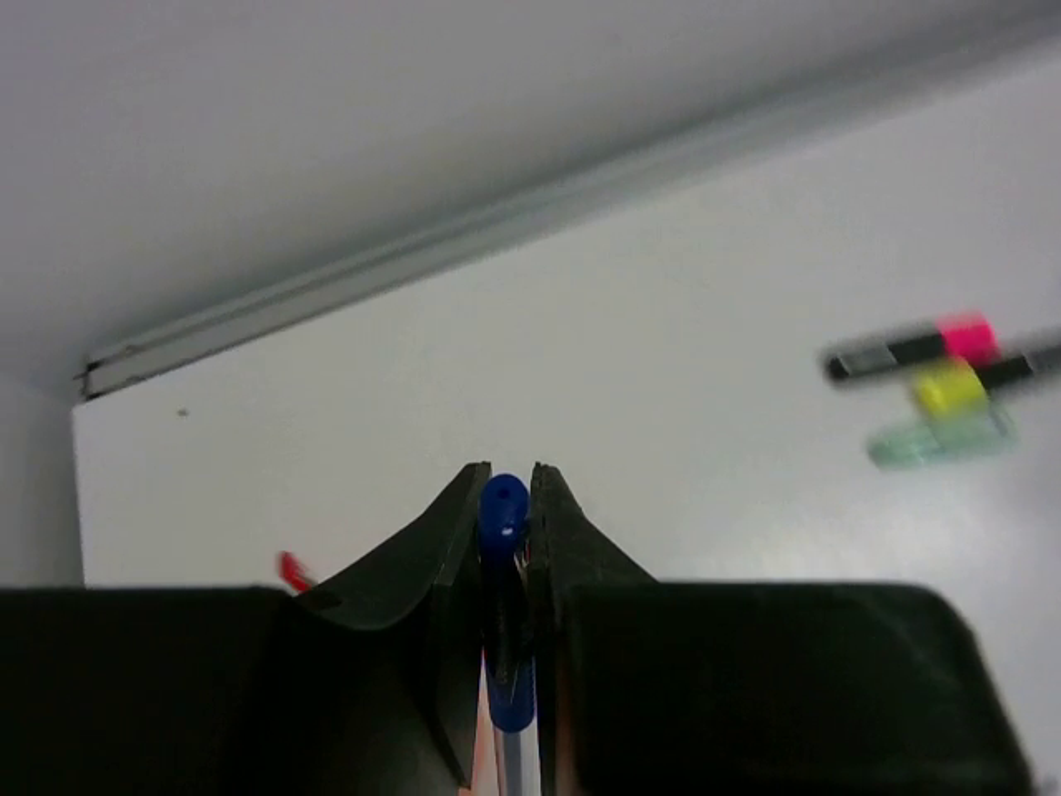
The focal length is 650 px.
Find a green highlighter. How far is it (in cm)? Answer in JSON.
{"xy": [978, 431], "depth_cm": 40.4}
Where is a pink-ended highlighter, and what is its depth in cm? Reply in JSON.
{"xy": [959, 335], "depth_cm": 42.5}
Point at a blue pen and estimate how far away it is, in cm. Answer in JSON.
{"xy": [503, 501], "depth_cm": 11.7}
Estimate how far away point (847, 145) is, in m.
0.508
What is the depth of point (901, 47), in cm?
55.0
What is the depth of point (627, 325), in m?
0.473
